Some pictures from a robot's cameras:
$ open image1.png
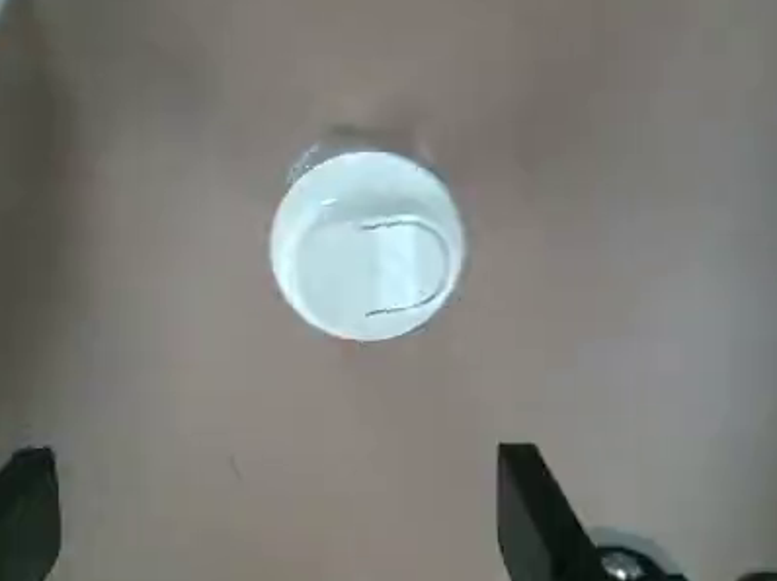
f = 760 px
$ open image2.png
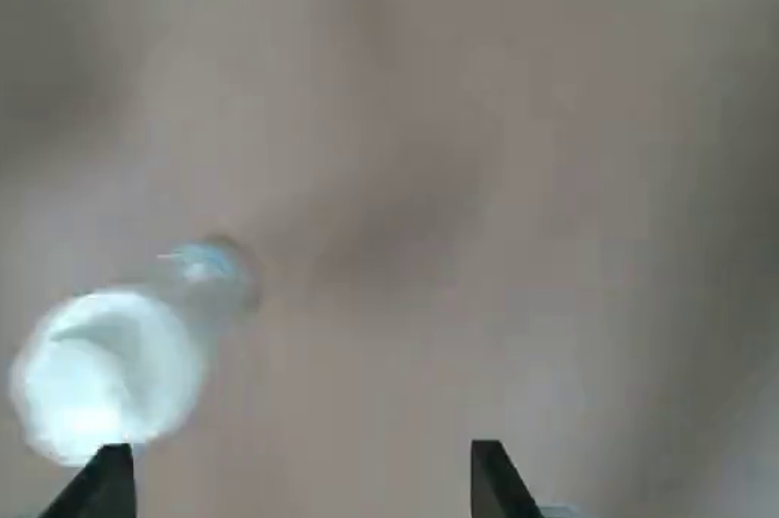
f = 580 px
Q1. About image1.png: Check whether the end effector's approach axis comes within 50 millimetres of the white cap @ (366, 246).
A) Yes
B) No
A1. A)

